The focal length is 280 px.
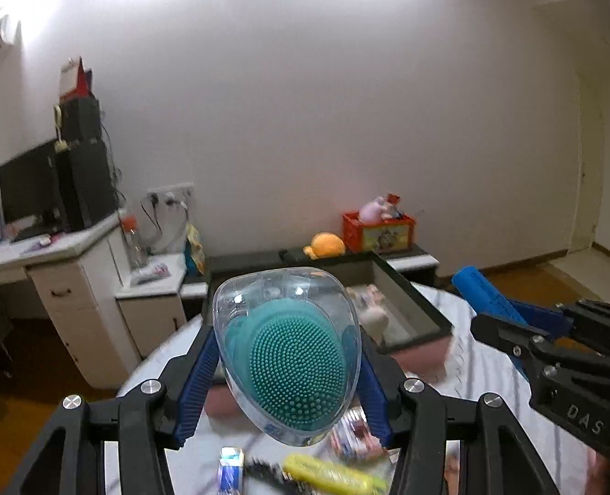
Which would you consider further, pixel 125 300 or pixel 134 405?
pixel 125 300

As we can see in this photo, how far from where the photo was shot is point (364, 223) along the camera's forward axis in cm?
129.6

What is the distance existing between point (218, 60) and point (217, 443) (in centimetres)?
142.0

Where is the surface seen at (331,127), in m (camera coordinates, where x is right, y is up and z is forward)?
(0.140, 0.593, 1.312)

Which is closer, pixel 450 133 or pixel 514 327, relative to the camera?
pixel 514 327

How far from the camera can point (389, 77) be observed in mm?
1268

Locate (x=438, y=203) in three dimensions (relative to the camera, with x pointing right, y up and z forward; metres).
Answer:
(0.819, 0.272, 1.580)

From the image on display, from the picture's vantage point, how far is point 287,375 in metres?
0.089

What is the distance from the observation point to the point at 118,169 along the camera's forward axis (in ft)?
3.775

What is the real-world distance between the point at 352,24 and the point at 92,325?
186.3cm

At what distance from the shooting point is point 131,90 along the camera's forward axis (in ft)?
3.372

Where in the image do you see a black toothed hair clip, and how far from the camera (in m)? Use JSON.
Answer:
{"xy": [299, 491], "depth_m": 0.162}

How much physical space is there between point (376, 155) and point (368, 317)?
1.250m

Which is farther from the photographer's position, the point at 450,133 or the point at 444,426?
the point at 450,133

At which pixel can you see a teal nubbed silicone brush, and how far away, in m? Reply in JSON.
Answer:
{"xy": [290, 355], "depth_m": 0.093}

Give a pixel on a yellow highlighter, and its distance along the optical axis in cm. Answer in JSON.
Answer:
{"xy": [332, 477], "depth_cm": 17.2}

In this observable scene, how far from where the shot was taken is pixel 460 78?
52.32 inches

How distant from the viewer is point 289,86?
47.22 inches

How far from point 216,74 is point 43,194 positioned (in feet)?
3.447

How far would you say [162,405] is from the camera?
0.217 ft
